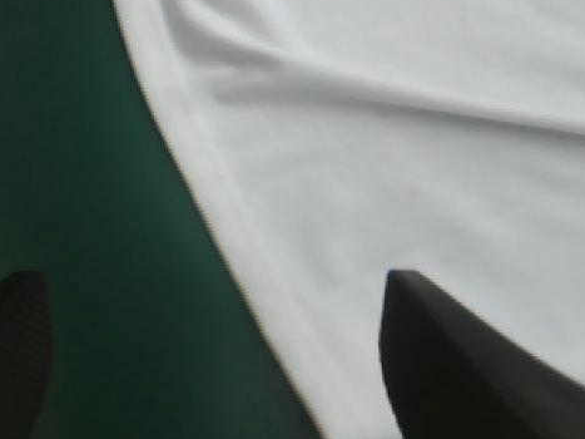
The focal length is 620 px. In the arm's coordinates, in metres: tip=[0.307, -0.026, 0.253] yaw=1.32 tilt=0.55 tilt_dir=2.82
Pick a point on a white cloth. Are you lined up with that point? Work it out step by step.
White cloth: pixel (376, 62)
Going straight down, the gripper lands at: (204, 285)
Offset right in the image ≈ 0.091 m
Offset up in the image ≈ 0.109 m
Image right, in the arm's axes = (cos(yaw), sin(yaw)) = (cos(1.32), sin(1.32)) = (0.248, 0.969)
Image up, in the arm's axes = (-sin(yaw), cos(yaw)) = (-0.969, 0.248)
Move = offset right * image right + offset up * image up = 0.091 * (0.248, 0.969) + 0.109 * (-0.969, 0.248) = (-0.083, 0.115) m
Target = tip + move = (0.307, -0.026) + (-0.083, 0.115) = (0.224, 0.089) m
Distance to move = sqrt((-0.083)^2 + 0.115^2) = 0.142 m
Lined up (within 0.02 m)? 0.142 >= 0.02, so no
